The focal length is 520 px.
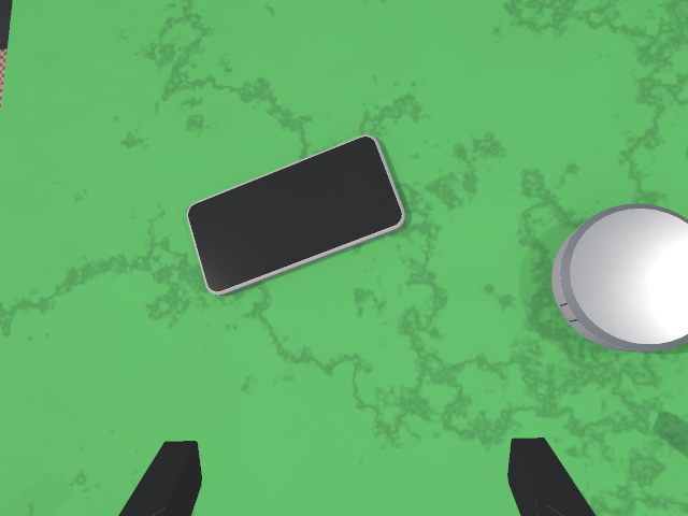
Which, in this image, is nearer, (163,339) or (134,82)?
(163,339)

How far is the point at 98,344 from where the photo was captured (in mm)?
385

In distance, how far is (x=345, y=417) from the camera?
1.132 feet

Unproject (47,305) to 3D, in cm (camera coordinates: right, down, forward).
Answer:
(-22.5, 3.6, 39.8)

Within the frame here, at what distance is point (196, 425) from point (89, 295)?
0.128m

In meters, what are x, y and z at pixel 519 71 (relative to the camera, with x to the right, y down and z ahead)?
(0.121, -0.129, 0.362)

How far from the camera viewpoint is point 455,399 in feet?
1.098

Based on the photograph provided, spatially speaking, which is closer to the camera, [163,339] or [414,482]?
[414,482]

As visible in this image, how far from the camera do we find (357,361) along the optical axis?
0.350 meters

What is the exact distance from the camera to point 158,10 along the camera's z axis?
424mm

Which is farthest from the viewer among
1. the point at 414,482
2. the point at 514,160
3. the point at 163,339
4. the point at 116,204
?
the point at 116,204

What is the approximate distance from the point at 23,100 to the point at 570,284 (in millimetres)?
441

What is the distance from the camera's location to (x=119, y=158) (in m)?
0.408

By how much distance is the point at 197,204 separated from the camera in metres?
0.380

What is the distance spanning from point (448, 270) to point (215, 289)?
16.1cm

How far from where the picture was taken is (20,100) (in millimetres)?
434

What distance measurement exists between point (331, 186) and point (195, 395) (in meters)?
0.174

